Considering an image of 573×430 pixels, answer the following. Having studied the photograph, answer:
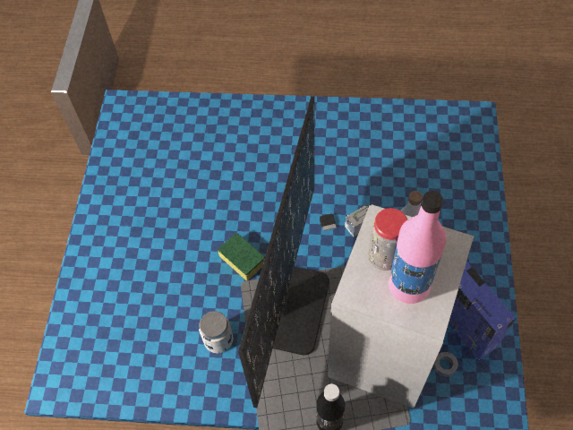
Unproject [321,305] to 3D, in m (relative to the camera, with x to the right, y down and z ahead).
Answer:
(0.087, 0.220, 1.738)

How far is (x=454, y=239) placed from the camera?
1.35 meters

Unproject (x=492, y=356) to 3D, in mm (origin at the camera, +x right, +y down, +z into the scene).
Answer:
(486, 334, 1669)

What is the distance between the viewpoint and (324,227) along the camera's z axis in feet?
6.07

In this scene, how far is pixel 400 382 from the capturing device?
1497 millimetres

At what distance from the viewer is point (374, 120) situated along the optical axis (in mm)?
2032

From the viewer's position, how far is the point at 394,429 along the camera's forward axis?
5.225 ft

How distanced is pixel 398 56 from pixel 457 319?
1862 mm

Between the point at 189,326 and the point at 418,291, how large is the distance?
2.271ft

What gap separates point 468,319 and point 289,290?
17.19 inches

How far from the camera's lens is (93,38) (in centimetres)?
292.8

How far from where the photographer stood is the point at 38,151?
3039 millimetres

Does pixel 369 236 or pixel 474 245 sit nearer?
pixel 369 236

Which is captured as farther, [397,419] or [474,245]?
[474,245]

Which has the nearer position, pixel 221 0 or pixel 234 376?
pixel 234 376

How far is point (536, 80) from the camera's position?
3143mm

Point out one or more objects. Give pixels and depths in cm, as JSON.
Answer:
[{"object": "plug", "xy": [328, 222], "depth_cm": 185.5}, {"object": "bottle", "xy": [329, 408], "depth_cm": 144.9}]

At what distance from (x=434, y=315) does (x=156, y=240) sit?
0.85 metres
